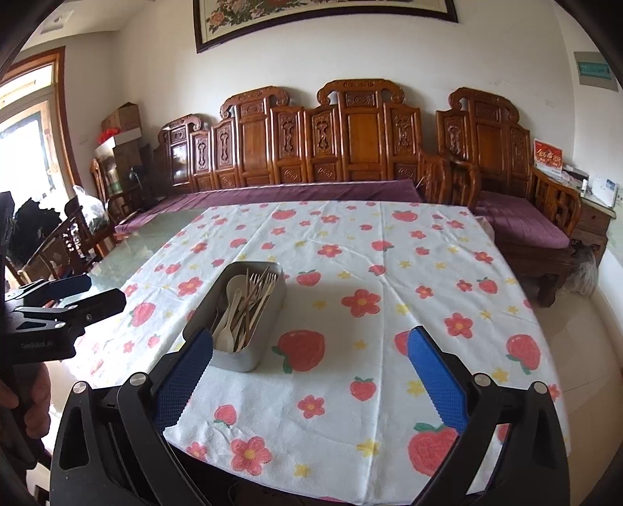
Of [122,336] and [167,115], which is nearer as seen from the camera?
[122,336]

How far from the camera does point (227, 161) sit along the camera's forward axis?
150.5cm

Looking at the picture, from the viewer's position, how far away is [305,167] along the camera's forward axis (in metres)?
1.393

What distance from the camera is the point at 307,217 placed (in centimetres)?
72.3

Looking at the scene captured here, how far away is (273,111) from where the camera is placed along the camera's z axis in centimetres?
129.4

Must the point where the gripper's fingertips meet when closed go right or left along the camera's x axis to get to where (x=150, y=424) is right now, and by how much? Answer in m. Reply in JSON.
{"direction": "left", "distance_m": 0.047}

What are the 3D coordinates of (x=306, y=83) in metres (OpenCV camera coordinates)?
(-0.022, -1.114, 1.191)

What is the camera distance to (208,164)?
155.1 centimetres

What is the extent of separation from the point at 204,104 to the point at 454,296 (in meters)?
1.910

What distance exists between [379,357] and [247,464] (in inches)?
9.21

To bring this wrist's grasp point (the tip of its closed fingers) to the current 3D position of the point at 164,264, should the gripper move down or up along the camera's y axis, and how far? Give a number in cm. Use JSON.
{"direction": "up", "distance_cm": 3.0}

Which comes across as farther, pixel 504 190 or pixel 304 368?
pixel 504 190

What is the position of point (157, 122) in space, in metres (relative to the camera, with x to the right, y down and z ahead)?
(-1.339, -1.225, 1.513)

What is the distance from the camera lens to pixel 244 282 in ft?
1.467

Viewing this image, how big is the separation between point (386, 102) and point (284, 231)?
1.073m

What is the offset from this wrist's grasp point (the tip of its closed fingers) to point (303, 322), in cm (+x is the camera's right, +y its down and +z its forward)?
(-1.2, 6.3, 26.1)

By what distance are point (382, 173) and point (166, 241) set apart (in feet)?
3.824

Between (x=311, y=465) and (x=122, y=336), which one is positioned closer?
(x=311, y=465)

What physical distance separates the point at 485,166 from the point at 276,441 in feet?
5.212

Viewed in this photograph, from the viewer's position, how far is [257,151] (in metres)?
1.428

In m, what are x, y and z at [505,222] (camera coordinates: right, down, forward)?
(0.817, -0.168, 0.743)

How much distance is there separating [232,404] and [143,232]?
0.917 metres

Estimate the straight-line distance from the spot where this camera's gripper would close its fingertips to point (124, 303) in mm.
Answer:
141

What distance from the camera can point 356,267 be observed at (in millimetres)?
498

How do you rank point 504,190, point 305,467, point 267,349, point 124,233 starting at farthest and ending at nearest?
1. point 124,233
2. point 504,190
3. point 267,349
4. point 305,467

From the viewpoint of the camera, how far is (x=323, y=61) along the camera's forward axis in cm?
108.1

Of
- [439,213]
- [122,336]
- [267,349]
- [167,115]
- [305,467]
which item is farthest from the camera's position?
[167,115]
